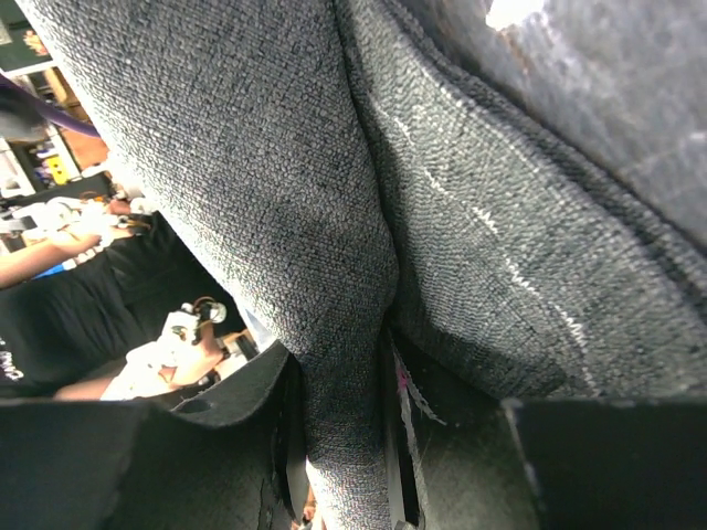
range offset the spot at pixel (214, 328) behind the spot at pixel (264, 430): 98.6 cm.
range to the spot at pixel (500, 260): 7.5 cm.
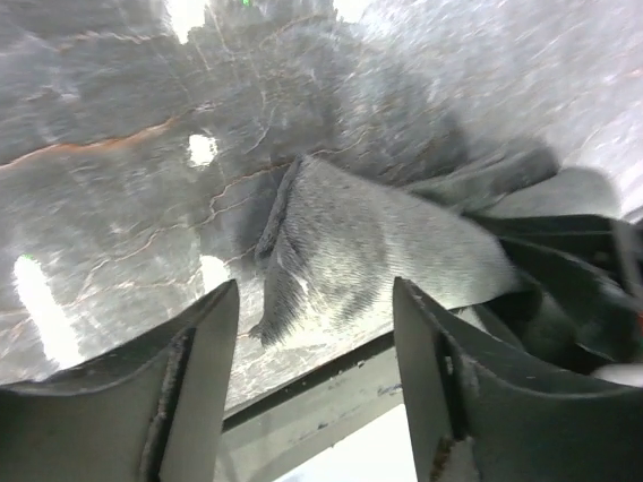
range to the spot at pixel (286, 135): 15.9 cm.
